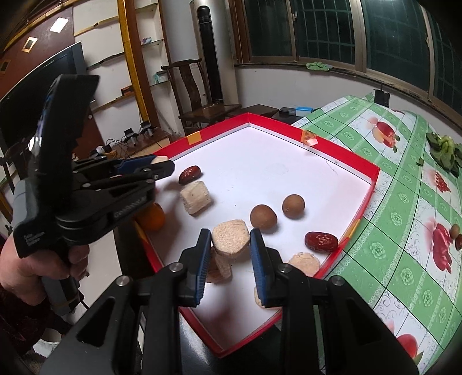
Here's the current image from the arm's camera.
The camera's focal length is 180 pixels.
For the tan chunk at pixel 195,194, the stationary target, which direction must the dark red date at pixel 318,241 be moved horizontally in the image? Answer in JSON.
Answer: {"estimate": "left"}
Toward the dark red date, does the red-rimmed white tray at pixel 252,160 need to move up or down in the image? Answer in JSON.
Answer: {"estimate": "down"}
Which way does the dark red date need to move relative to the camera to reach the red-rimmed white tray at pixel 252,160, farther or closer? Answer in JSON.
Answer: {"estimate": "farther"}
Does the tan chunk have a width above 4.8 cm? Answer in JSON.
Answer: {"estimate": false}
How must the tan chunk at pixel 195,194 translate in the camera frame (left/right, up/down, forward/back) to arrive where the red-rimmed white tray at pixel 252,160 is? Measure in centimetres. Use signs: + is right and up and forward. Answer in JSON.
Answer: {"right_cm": 6.6, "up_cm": 4.5, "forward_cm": 7.4}
